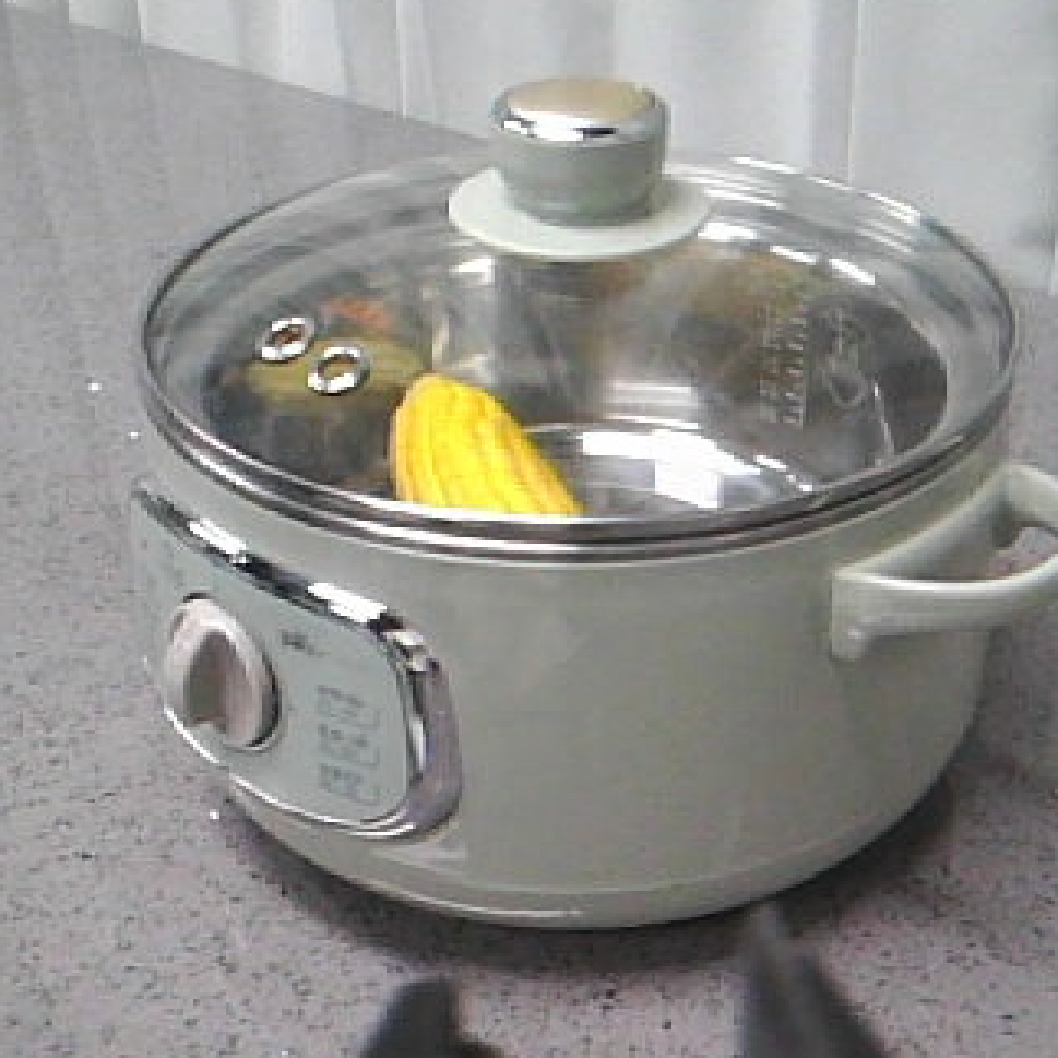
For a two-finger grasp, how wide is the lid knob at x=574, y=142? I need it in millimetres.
About 44 mm
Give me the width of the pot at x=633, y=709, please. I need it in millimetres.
About 246 mm
